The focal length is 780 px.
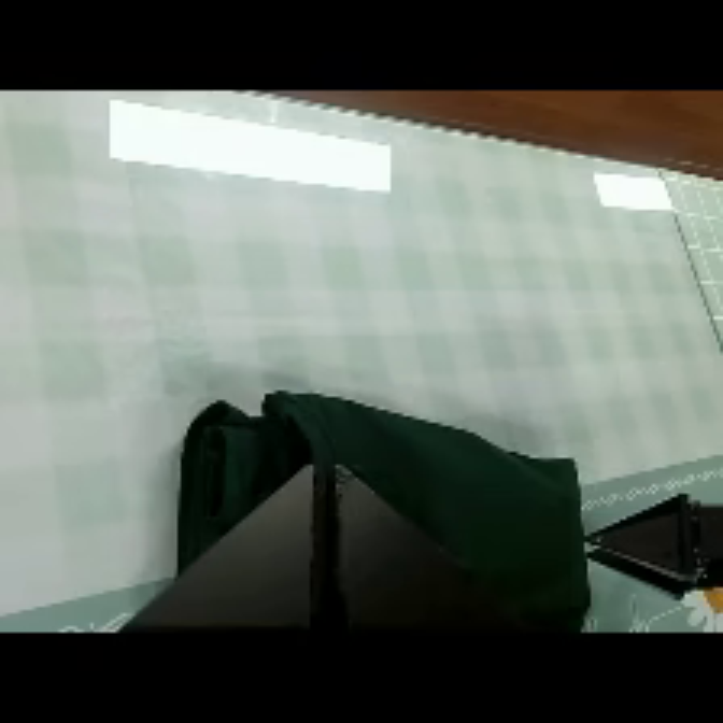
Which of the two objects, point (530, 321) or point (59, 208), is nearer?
point (59, 208)

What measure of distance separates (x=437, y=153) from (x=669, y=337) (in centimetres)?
35.0

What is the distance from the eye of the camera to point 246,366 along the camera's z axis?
0.545 metres

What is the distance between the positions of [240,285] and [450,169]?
0.917 feet

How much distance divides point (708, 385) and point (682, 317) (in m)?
0.082

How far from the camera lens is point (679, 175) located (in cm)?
98.9

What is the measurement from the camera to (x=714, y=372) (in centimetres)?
89.7

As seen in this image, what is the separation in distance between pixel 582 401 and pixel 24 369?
1.666 feet

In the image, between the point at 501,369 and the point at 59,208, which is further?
the point at 501,369

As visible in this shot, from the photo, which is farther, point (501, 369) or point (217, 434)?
point (501, 369)

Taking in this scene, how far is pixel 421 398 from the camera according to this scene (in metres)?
0.627

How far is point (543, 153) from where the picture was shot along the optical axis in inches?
32.75

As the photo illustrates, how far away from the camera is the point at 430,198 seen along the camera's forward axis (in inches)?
27.84

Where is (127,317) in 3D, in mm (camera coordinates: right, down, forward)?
(-137, -37, 506)

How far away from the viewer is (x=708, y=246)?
97.7 cm

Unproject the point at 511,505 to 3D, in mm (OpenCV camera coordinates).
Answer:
(137, 103, 610)

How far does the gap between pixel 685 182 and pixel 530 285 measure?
15.35 inches

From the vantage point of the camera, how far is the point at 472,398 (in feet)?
2.166

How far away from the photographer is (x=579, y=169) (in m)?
0.860

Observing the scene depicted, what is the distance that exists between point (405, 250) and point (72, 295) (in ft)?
0.963

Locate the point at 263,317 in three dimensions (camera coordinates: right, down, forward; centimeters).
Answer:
(-5.4, -4.1, 56.5)
